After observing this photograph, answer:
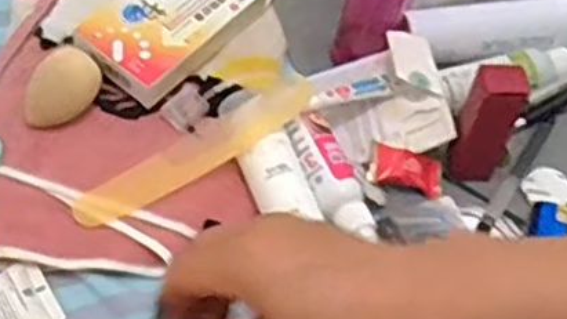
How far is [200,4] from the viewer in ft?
1.91

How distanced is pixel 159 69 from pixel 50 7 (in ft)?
0.38

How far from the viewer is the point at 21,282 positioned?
0.50m

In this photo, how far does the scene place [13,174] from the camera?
533mm

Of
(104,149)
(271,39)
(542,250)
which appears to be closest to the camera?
(542,250)

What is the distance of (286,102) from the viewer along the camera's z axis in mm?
566

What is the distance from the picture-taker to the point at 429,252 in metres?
0.36

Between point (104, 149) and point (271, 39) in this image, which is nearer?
point (104, 149)

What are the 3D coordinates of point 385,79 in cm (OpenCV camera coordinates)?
(6.6, -5.3, 58.3)

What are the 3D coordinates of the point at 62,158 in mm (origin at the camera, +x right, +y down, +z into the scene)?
(-139, -1, 537)

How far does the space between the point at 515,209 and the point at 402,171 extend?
0.241 feet

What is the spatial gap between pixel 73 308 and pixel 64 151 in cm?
10.1

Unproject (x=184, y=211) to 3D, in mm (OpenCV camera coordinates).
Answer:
(-60, 32, 519)

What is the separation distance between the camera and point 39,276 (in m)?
0.50

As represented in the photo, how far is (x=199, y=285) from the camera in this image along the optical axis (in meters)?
0.40

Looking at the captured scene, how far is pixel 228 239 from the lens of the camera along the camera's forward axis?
1.299ft

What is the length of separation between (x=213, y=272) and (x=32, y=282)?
0.16m

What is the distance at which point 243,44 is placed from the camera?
0.61 metres

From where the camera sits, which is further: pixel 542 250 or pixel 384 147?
pixel 384 147

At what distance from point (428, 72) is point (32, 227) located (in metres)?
0.27

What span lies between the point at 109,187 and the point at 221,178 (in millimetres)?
69

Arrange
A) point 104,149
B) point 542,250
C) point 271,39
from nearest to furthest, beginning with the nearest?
point 542,250, point 104,149, point 271,39
